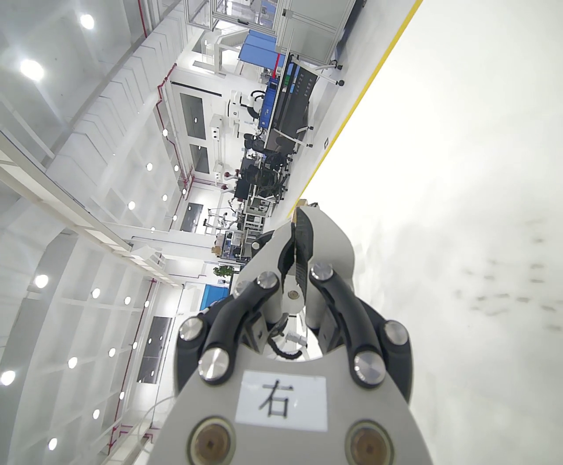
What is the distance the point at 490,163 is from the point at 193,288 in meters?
6.845

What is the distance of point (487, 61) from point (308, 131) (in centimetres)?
369.4

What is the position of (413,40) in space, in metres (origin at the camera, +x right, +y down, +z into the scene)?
(0.178, -0.247, 0.280)

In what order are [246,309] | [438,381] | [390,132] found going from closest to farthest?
[246,309] < [438,381] < [390,132]

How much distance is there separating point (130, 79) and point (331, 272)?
4.624 m

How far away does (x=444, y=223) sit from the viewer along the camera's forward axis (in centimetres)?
19.9

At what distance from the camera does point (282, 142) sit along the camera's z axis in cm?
376.8

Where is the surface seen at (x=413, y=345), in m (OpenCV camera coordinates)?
(0.132, 0.133, 0.210)

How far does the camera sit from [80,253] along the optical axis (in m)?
3.296

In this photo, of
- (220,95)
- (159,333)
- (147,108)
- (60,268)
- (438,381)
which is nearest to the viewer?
(438,381)

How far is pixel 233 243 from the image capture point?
16.480 ft

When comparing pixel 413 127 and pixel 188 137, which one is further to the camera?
pixel 188 137

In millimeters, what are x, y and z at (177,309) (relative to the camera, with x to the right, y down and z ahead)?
(-3053, 2588, 5766)

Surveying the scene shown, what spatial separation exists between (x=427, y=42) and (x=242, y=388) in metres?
0.384

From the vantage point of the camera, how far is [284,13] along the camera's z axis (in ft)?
7.568

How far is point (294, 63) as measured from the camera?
2.425 meters

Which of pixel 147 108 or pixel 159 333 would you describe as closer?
pixel 147 108

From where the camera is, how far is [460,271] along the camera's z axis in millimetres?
176

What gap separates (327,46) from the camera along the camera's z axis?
2.577m

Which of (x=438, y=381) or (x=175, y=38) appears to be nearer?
(x=438, y=381)

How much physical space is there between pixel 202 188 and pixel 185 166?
30.74 inches

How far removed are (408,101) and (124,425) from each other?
312.10 inches

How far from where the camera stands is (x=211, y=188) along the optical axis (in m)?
6.361
